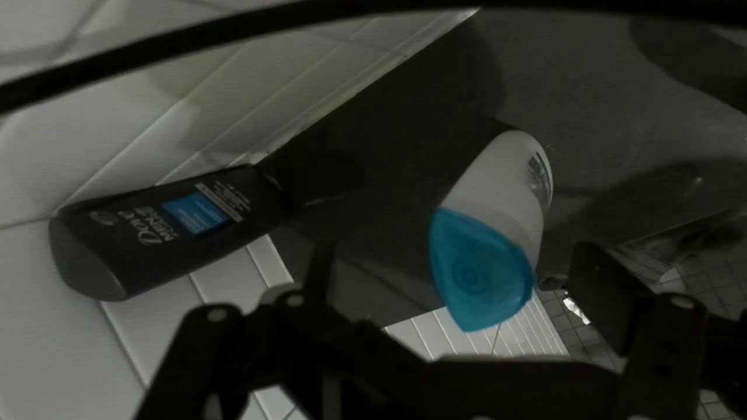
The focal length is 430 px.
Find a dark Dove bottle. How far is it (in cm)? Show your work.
Location: (168, 227)
Edges: (54, 261), (286, 208)
Size in the image = √((286 − 54)² + (261 − 208)²) = 238 px
Physical size ≈ 19.7 cm
Distance = focal length × physical size / size in the image = 430 × 19.7 / 238 = 35.6 cm
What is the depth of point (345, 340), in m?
0.091
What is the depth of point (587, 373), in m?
0.091
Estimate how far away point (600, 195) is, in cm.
33.2
